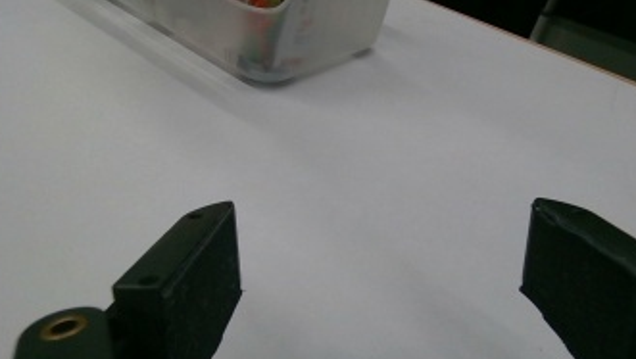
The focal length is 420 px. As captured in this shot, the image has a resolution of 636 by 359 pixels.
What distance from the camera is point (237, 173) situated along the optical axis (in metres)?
0.206

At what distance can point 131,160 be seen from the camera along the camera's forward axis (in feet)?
0.674

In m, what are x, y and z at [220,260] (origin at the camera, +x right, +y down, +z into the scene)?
(-0.020, 0.017, 0.086)

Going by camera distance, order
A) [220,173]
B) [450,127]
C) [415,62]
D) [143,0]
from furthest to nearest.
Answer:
[415,62]
[143,0]
[450,127]
[220,173]

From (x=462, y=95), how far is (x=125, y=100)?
221 millimetres

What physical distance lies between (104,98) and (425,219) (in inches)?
7.37

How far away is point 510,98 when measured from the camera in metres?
0.307

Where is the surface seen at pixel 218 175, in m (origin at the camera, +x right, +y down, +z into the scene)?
(-0.047, -0.002, 0.204)

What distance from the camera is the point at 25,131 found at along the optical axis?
21.2 cm

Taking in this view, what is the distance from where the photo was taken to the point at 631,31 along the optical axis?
1422mm

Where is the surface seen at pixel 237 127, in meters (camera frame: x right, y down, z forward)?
(-0.044, -0.029, 0.236)

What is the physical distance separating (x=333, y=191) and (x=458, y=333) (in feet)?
0.286

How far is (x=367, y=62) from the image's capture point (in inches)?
12.67

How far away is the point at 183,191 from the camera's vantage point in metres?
0.194

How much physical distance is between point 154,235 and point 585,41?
1.731 m

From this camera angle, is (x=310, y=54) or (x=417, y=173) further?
(x=310, y=54)

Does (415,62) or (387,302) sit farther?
(415,62)

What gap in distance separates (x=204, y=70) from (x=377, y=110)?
0.381 ft

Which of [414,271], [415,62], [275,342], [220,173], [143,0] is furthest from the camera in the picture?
[415,62]

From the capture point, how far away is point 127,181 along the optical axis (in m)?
0.194

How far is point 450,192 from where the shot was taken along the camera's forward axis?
0.214m

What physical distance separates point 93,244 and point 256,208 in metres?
0.065
